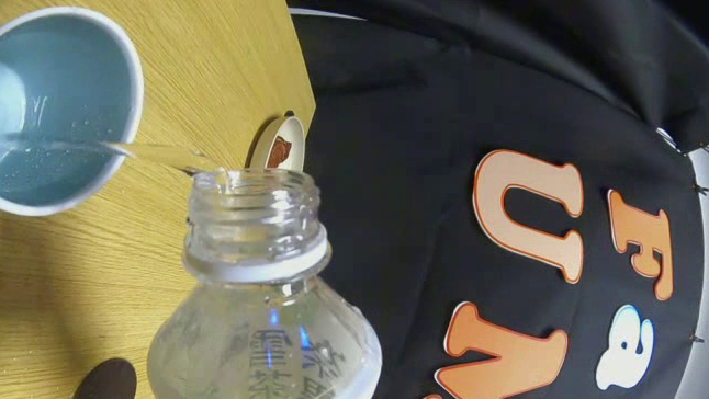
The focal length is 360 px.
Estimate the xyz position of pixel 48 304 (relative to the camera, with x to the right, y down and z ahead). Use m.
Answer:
(-0.226, 0.076, 0.186)

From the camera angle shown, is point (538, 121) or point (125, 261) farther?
point (538, 121)

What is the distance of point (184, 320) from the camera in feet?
0.242

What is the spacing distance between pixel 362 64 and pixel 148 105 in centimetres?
69.0

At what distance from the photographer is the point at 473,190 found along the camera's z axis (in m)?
0.739

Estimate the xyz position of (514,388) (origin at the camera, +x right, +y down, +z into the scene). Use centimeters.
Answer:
(34.3, 39.0, 57.1)

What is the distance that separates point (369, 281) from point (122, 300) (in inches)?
18.12

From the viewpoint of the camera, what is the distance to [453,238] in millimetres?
694

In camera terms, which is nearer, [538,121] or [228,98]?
[228,98]

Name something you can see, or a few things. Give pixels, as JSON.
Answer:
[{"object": "thin clear stream", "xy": [112, 148]}, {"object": "white cup", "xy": [24, 113]}, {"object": "clear plastic bottle", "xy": [266, 360]}]

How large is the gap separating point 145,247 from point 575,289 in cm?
79.3

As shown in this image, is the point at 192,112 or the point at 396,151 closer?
the point at 192,112

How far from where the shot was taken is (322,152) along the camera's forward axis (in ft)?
2.530

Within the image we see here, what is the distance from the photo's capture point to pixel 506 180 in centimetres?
75.2

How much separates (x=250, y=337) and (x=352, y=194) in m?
0.661

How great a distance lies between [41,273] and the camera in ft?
0.590

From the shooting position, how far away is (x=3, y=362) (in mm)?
135

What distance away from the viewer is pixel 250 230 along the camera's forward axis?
7.1cm
